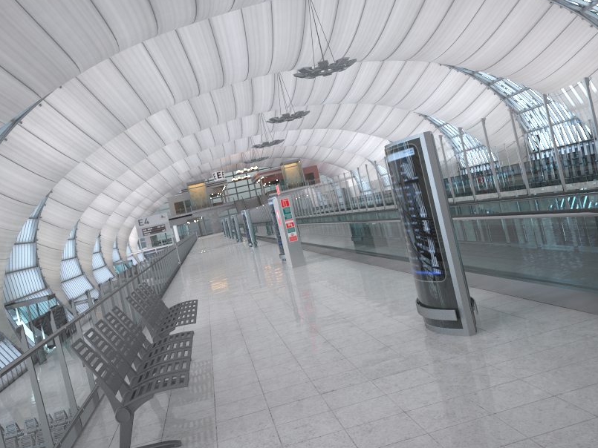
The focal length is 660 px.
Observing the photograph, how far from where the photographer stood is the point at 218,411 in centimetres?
541

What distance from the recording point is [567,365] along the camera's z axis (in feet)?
14.9

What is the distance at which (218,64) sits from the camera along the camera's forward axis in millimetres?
44526

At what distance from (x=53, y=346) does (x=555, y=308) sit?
4.61 meters

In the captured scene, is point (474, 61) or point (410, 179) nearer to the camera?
point (410, 179)

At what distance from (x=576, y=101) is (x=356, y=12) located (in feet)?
124

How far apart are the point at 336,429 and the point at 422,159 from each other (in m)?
2.65

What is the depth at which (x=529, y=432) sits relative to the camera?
3.60 meters

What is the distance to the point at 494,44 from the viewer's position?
47.9 metres

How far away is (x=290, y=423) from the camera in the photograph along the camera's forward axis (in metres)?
4.69

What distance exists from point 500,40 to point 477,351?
4638cm

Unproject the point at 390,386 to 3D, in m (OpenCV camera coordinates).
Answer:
(0.69, 1.23, 5.00)

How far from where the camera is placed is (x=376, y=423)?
4.28m

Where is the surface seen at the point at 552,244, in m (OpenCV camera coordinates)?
(2.44, 0.20, 6.32)

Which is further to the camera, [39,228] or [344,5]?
[39,228]

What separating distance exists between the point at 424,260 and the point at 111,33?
2541cm

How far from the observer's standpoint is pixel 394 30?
4592 centimetres

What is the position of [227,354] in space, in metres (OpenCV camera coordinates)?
(-0.82, 1.50, 7.61)

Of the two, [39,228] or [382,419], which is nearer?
[382,419]

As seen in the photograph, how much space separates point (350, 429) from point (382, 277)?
6.96 meters

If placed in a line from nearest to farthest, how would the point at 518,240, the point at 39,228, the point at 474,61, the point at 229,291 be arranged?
the point at 518,240 < the point at 229,291 < the point at 474,61 < the point at 39,228

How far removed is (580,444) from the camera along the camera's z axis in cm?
331

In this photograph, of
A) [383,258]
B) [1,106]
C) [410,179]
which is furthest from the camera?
[1,106]
